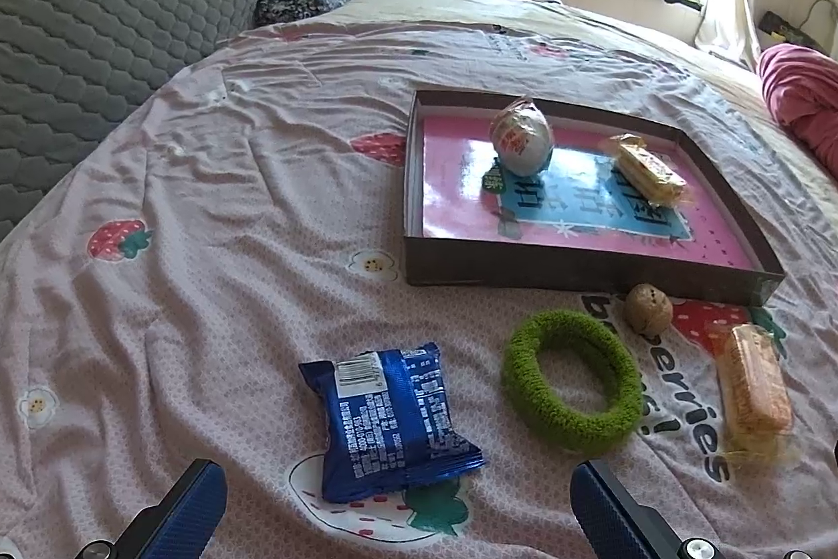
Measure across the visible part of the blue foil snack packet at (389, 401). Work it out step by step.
Real size ≈ 6.6 cm
Opposite edges: (381, 351), (405, 487)
Size in pixels = √((405 - 381)² + (487 - 351)²) = 138 px
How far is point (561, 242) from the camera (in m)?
0.28
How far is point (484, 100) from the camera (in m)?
0.37
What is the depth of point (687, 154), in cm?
35.3
